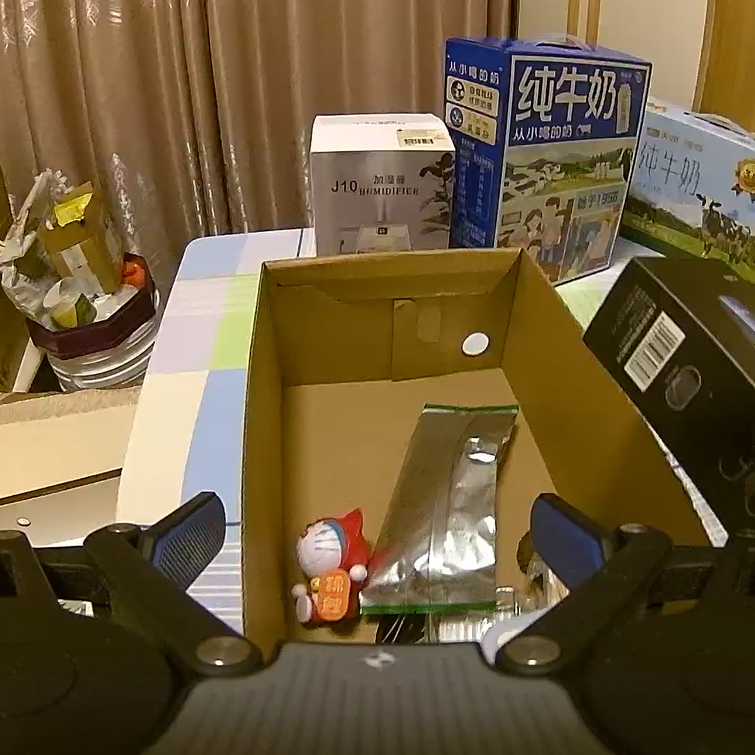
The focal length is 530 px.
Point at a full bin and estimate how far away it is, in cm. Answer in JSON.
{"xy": [89, 319], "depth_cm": 94.2}
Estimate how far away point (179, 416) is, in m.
0.444
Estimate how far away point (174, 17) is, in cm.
108.9
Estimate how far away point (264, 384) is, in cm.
34.3
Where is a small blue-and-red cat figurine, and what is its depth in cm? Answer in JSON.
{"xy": [331, 563], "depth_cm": 29.5}
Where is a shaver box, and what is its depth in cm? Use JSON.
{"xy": [697, 348], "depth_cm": 15.1}
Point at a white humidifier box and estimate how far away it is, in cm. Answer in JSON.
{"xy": [382, 182], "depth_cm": 46.5}
